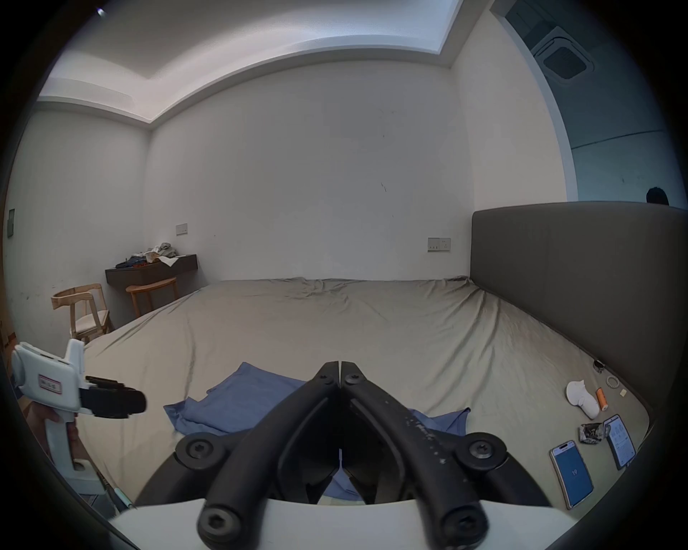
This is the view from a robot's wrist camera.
Prompt: Less than 60 cm between the lens and pixel (292, 138)?
Response: no

Prompt: farther from camera: pixel (367, 363) or pixel (509, 274)?
Response: The more distant is pixel (509, 274).

Prompt: If you measured straight from pixel (509, 274) to pixel (361, 313) with a ruler, what would you get?
Response: Around 80.1 cm.

Prompt: As seen in the photo, which lies farther from the camera: pixel (361, 313) or pixel (252, 378)?
Response: My answer is pixel (361, 313).

